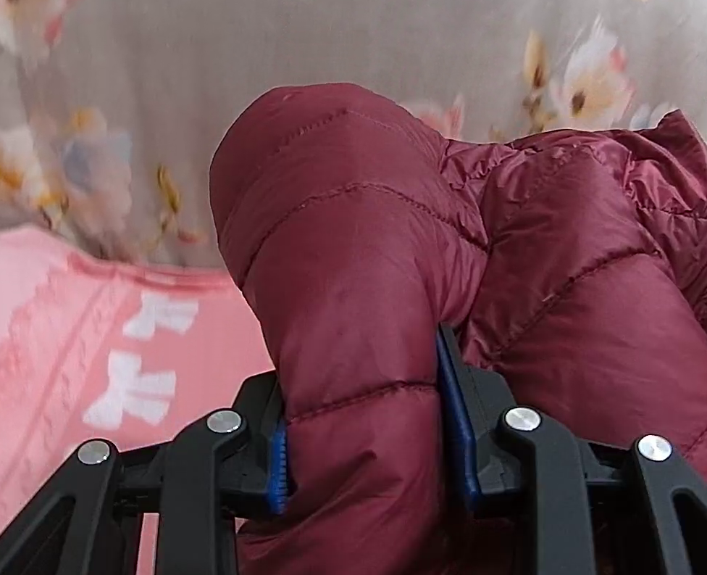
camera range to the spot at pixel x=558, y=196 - 140 mm
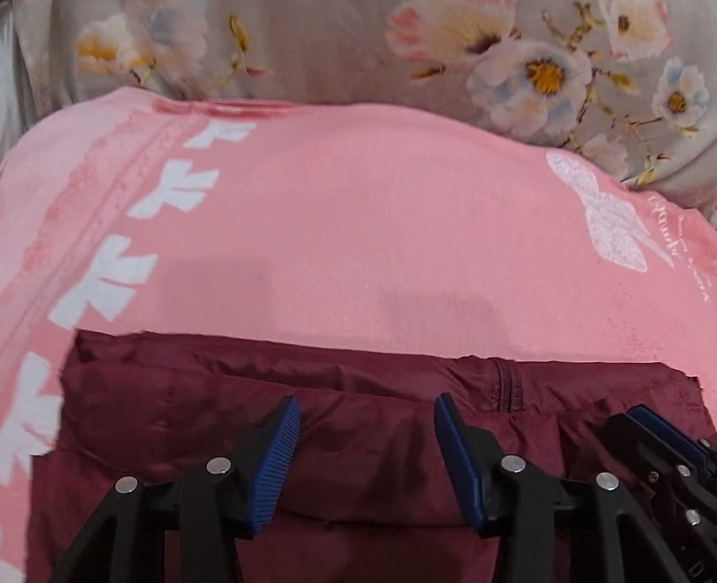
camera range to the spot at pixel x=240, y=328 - 228 mm
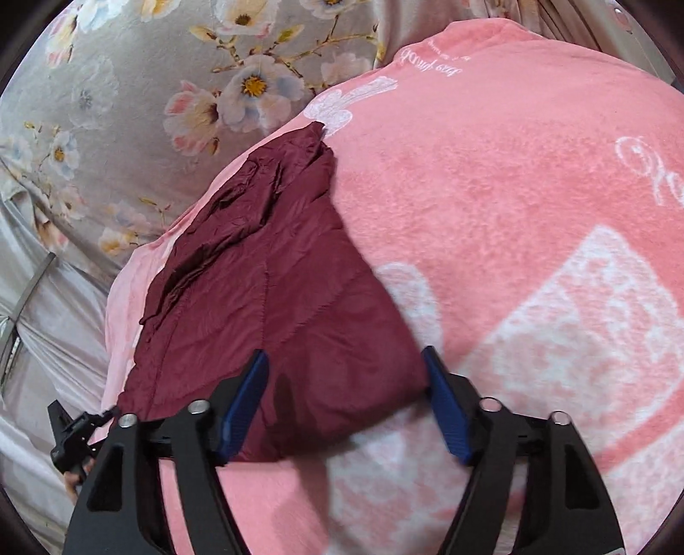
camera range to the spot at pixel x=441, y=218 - 152 mm
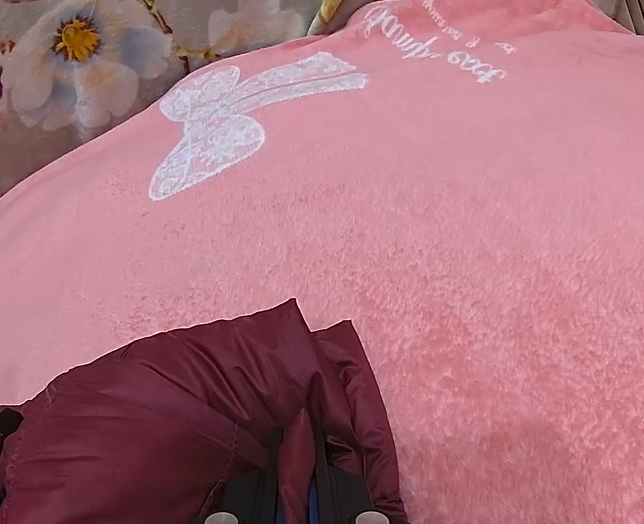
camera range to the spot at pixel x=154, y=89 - 497 mm
